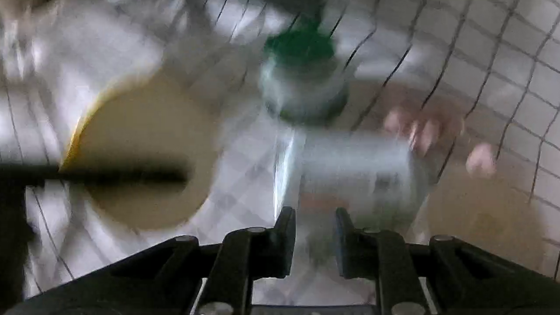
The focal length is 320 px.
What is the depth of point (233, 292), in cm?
6.2
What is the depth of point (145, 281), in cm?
6.1
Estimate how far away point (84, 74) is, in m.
0.345
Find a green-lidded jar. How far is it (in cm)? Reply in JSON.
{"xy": [302, 75], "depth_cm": 25.5}
